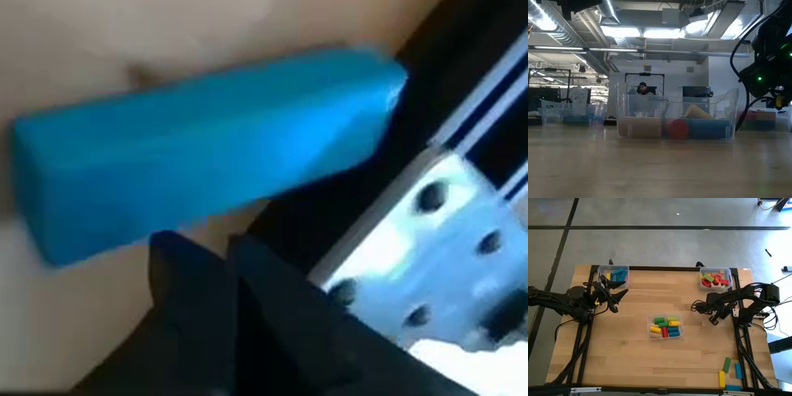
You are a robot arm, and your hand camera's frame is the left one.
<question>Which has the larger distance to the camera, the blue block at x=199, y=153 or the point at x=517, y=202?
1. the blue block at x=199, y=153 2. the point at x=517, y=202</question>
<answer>2.</answer>
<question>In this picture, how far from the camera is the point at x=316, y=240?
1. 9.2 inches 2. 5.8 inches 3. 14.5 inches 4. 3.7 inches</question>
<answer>2.</answer>
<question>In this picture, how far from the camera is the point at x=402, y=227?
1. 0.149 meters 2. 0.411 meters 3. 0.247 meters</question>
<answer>1.</answer>
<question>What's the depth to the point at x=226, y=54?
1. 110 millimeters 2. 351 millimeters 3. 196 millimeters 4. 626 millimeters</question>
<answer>1.</answer>
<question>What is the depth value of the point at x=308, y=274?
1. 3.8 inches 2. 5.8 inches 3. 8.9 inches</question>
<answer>2.</answer>
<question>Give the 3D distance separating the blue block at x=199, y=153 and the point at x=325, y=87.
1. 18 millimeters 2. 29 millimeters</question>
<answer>2.</answer>
